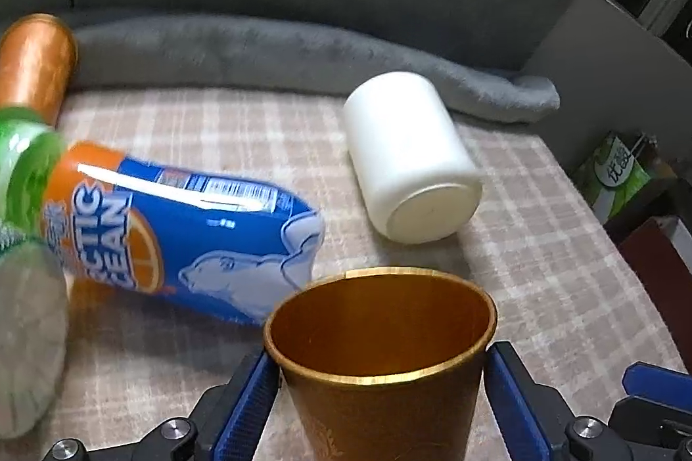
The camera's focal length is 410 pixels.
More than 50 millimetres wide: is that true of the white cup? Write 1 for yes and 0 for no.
1

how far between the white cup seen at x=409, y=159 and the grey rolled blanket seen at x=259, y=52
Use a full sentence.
The direct distance between the white cup and the grey rolled blanket works out to 171 millimetres.

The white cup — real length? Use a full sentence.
Measured end to end, the white cup is approximately 118 millimetres.

